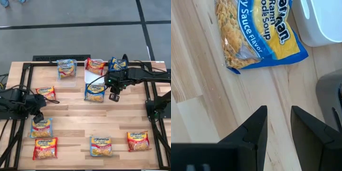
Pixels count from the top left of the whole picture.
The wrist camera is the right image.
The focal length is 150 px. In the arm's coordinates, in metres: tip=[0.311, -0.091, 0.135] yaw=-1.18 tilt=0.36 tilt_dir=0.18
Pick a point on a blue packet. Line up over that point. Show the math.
Blue packet: pixel (253, 28)
Where the gripper would land: (264, 97)
Error right in the picture ≈ -0.019 m
Error up in the picture ≈ 0.091 m
Picture right, in the arm's axes = (cos(yaw), sin(yaw)) = (cos(-1.18), sin(-1.18)) = (0.381, -0.925)
Picture up, in the arm's axes = (-sin(yaw), cos(yaw)) = (0.925, 0.381)
Move = error right * picture right + error up * picture up = -0.019 * (0.381, -0.925) + 0.091 * (0.925, 0.381) = (0.077, 0.052) m
New position = tip + move = (0.311, -0.091) + (0.077, 0.052) = (0.388, -0.039) m
Distance to move = sqrt(0.077^2 + 0.052^2) = 0.093 m
Lined up before the move (within 0.02 m)? 0.093 >= 0.02, so no
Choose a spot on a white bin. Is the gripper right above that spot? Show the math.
White bin: pixel (334, 23)
Where the gripper would land: (264, 97)
Error right in the picture ≈ 0.114 m
Error up in the picture ≈ 0.122 m
Picture right, in the arm's axes = (cos(yaw), sin(yaw)) = (cos(-1.18), sin(-1.18)) = (0.381, -0.925)
Picture up, in the arm's axes = (-sin(yaw), cos(yaw)) = (0.925, 0.381)
Move = error right * picture right + error up * picture up = 0.114 * (0.381, -0.925) + 0.122 * (0.925, 0.381) = (0.156, -0.059) m
New position = tip + move = (0.311, -0.091) + (0.156, -0.059) = (0.467, -0.150) m
Distance to move = sqrt(0.156^2 + (-0.059)^2) = 0.167 m
Lined up (within 0.02 m)? 0.167 >= 0.02, so no
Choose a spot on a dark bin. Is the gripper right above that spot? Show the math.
Dark bin: pixel (329, 95)
Where the gripper would land: (264, 97)
Error right in the picture ≈ 0.084 m
Error up in the picture ≈ 0.007 m
Picture right, in the arm's axes = (cos(yaw), sin(yaw)) = (cos(-1.18), sin(-1.18)) = (0.381, -0.925)
Picture up, in the arm's axes = (-sin(yaw), cos(yaw)) = (0.925, 0.381)
Move = error right * picture right + error up * picture up = 0.084 * (0.381, -0.925) + 0.007 * (0.925, 0.381) = (0.038, -0.075) m
New position = tip + move = (0.311, -0.091) + (0.038, -0.075) = (0.349, -0.166) m
Distance to move = sqrt(0.038^2 + (-0.075)^2) = 0.084 m
Lined up (within 0.02 m)? 0.084 >= 0.02, so no
